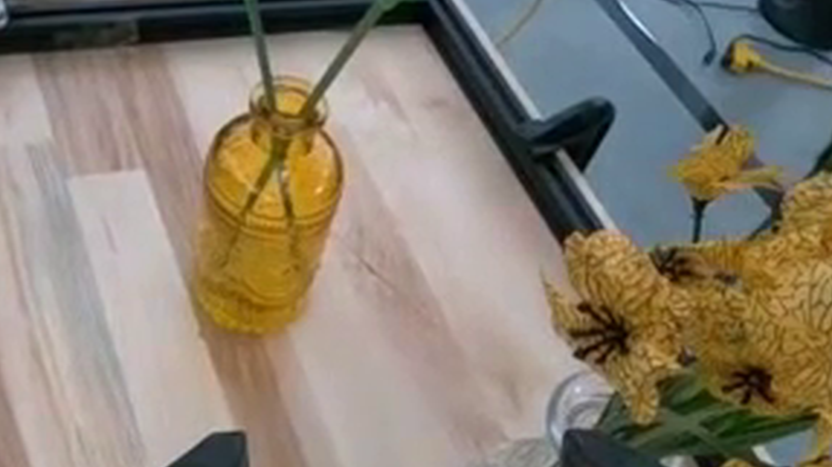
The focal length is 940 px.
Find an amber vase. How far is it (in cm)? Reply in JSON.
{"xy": [271, 166], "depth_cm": 42.3}
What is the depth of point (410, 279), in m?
0.531
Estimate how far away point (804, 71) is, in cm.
243.6
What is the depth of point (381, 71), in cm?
64.2
